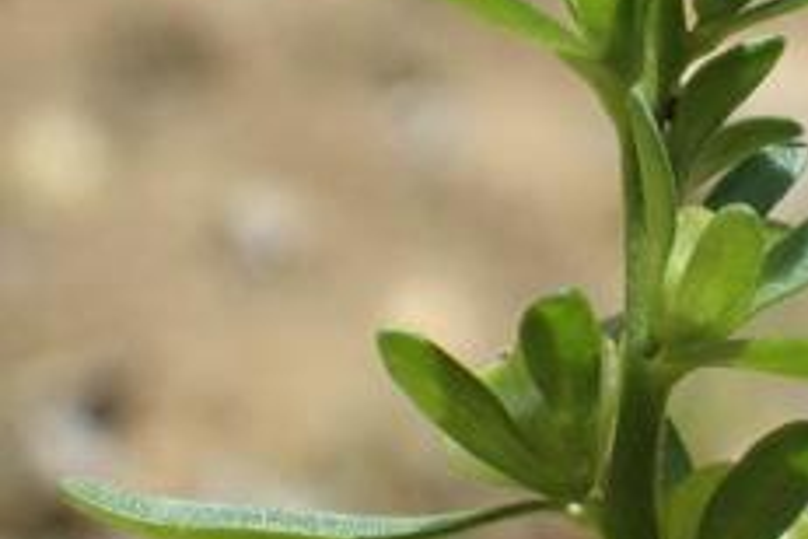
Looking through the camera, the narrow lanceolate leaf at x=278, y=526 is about 12.2cm away.
